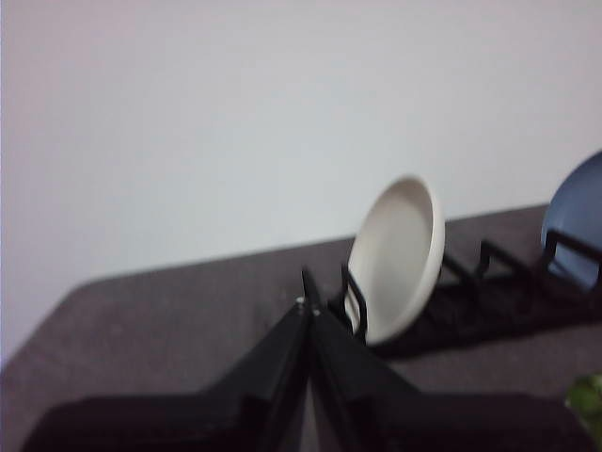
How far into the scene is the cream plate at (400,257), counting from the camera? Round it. 0.50m
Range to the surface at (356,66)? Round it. 0.75m
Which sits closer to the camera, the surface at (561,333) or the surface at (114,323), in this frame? the surface at (561,333)
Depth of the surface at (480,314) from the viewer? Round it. 0.52m
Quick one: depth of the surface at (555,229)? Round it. 0.57m
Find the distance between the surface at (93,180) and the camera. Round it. 0.75m
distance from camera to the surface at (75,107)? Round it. 0.71m
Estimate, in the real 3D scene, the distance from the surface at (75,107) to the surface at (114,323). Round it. 0.36m
